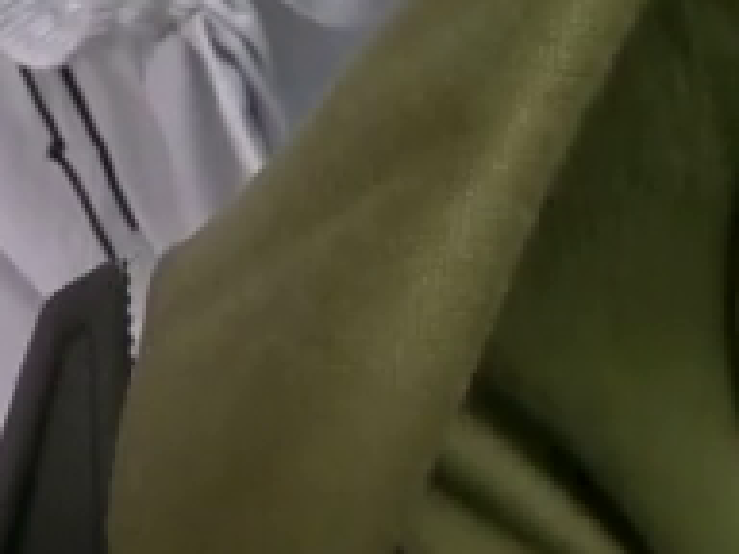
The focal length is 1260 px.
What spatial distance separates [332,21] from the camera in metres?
0.415

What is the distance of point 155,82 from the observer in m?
0.465

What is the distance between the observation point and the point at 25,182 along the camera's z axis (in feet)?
2.048

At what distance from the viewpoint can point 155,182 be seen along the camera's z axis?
0.545 m

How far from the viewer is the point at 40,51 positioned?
46.6 cm

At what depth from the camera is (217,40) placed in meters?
0.433
